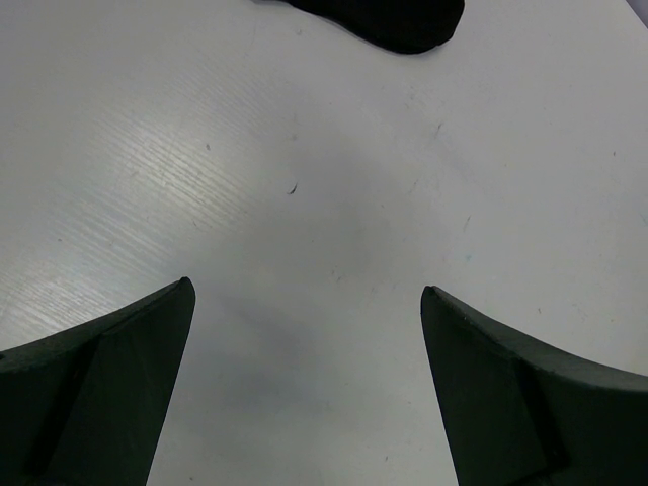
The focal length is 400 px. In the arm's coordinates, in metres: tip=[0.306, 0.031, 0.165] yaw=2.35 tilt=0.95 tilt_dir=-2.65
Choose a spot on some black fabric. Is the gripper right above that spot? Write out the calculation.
Black fabric: at (401, 25)
Where the gripper would land: (240, 272)
Gap right in the picture ~ 0.123 m
Gap up in the picture ~ 0.200 m
Picture right, in the arm's axes = (cos(yaw), sin(yaw)) = (cos(2.35), sin(2.35)) = (-0.703, 0.711)
Picture up, in the arm's axes = (-sin(yaw), cos(yaw)) = (-0.711, -0.703)
Move = gap right * picture right + gap up * picture up = 0.123 * (-0.703, 0.711) + 0.200 * (-0.711, -0.703) = (-0.229, -0.053) m
Target = tip + move = (0.306, 0.031) + (-0.229, -0.053) = (0.077, -0.022) m
Length of the move = sqrt((-0.229)**2 + (-0.053)**2) = 0.235 m
Lined up (within 0.02 m)? 0.235 >= 0.02, so no
